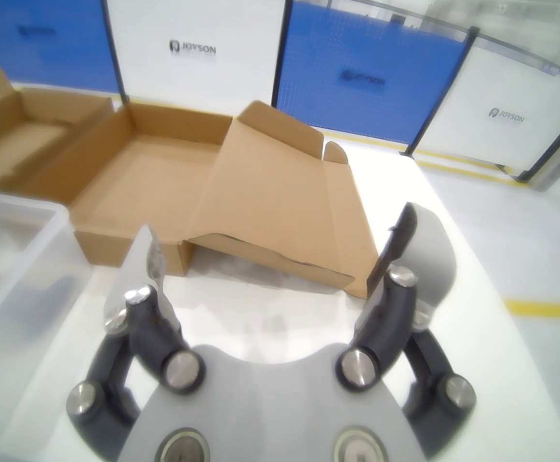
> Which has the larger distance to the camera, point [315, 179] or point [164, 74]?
Point [164, 74].
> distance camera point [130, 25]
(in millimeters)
1710 millimeters.
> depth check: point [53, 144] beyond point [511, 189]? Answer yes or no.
No.
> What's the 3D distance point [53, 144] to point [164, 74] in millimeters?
2282 millimeters.
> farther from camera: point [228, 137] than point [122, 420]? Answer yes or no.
Yes.
